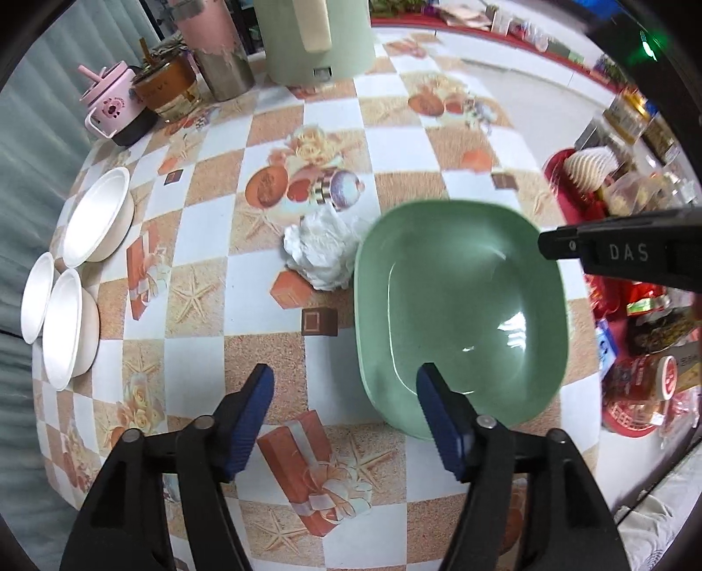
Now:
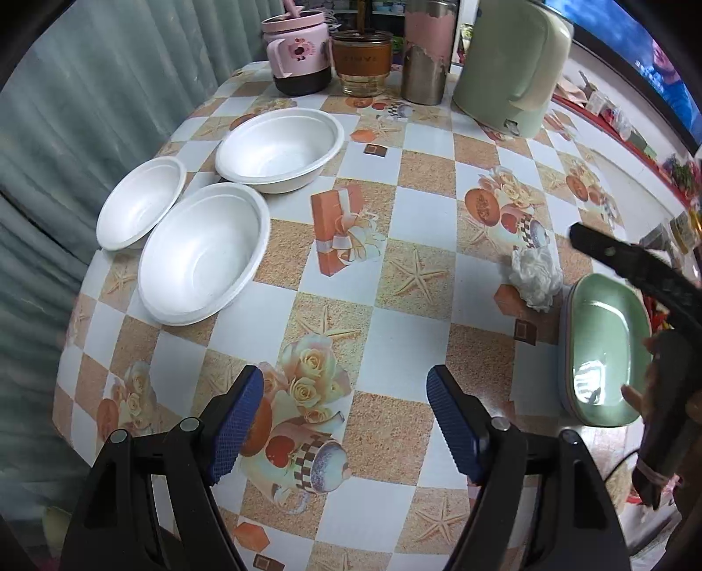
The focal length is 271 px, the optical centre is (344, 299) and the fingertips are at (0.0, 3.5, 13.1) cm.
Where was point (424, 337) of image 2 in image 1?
[205, 356]
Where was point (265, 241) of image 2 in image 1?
[79, 315]
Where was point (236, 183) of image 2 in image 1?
[69, 268]
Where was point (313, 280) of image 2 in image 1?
[130, 327]
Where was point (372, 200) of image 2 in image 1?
[163, 234]
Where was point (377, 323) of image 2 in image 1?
[168, 352]
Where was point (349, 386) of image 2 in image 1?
[163, 412]
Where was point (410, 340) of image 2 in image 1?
[195, 361]
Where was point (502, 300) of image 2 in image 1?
[282, 291]
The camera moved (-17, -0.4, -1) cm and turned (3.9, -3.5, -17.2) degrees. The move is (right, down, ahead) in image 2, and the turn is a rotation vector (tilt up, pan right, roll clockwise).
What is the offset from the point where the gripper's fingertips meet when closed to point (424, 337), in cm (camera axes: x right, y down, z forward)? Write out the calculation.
Same point in image 1: (205, 356)
Lens distortion: too large to triangulate
Depth by eye ≈ 20.0 cm
Right of the camera ≈ 6.1 cm
Down from the camera ≈ 2.9 cm
Offset = (right, down, depth) - fingertips = (6.1, 2.9, 20.0) - (0.0, 3.5, 13.1) = (6.1, -0.6, 6.9) cm
Would the fingertips close on that exact spot? no
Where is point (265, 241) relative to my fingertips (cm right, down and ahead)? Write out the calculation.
Same point in image 1: (79, 315)
Lens distortion: too large to triangulate
Depth by eye ≈ 18.0 cm
Right of the camera ≈ -5.5 cm
Down from the camera ≈ -4.0 cm
Offset = (right, down, depth) - fingertips = (-5.5, -4.0, 18.0) - (0.0, 3.5, 13.1) = (-5.5, -7.5, 4.9) cm
Would the fingertips close on that exact spot? no
